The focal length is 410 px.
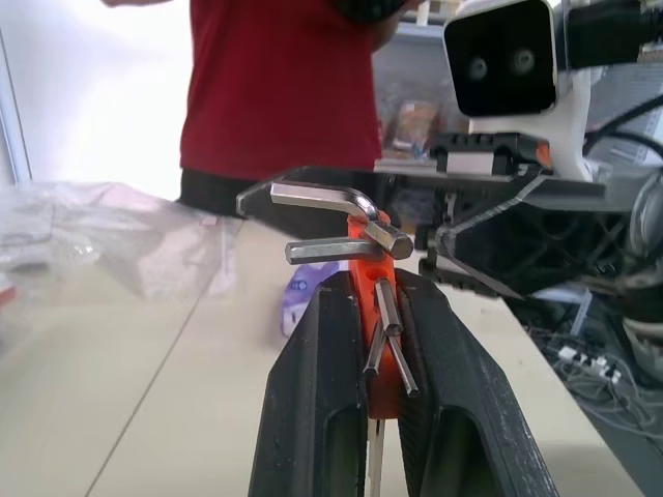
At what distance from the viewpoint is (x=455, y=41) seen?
0.15 metres

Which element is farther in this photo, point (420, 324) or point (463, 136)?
point (463, 136)

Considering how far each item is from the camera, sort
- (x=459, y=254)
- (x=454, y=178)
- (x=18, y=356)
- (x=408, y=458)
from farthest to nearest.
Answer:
(x=18, y=356), (x=454, y=178), (x=459, y=254), (x=408, y=458)

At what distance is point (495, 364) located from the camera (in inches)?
2.65

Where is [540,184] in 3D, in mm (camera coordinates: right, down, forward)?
(57, -18, 112)

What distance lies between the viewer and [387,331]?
0.236 ft

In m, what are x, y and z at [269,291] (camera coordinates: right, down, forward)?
(-0.072, 0.047, 0.471)

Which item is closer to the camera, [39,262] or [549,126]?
[549,126]

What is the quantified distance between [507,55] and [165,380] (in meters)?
0.33

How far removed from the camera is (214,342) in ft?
1.26

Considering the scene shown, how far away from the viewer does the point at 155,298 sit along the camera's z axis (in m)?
0.43

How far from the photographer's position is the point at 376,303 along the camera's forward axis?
3.05 inches

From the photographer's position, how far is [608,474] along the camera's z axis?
0.30m

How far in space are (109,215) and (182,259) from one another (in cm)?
12.4

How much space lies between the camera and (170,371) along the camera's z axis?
0.34 metres

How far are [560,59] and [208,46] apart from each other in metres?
0.61

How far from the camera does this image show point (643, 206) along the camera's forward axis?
0.17 m

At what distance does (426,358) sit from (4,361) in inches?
15.58

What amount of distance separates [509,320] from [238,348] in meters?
0.32

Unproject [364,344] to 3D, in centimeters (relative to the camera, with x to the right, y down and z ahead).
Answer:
(0.6, 1.7, 7.3)

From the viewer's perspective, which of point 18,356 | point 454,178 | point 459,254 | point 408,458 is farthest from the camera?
point 18,356

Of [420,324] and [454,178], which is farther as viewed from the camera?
[454,178]

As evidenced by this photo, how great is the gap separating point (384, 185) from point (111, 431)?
26.5 cm
